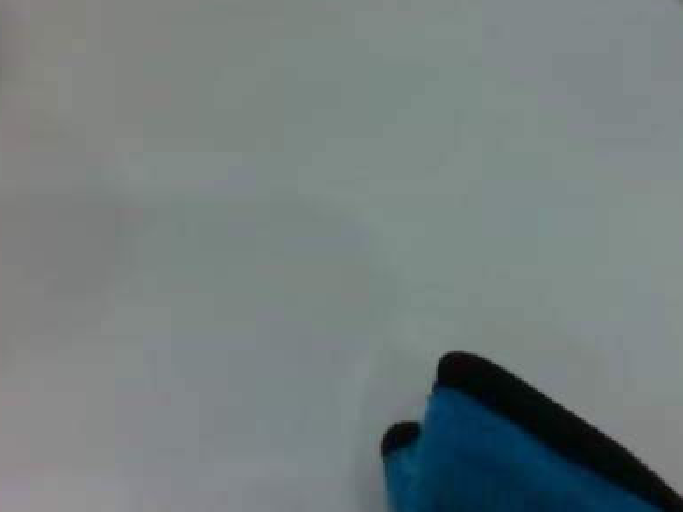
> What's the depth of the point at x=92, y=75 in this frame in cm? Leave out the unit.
23.5
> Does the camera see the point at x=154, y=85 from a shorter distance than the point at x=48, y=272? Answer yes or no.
No
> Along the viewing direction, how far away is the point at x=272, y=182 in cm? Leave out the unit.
23.0
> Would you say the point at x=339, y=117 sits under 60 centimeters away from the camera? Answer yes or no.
Yes
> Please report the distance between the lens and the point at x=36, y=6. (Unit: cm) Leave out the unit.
24.3
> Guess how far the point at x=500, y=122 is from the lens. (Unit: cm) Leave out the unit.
26.9
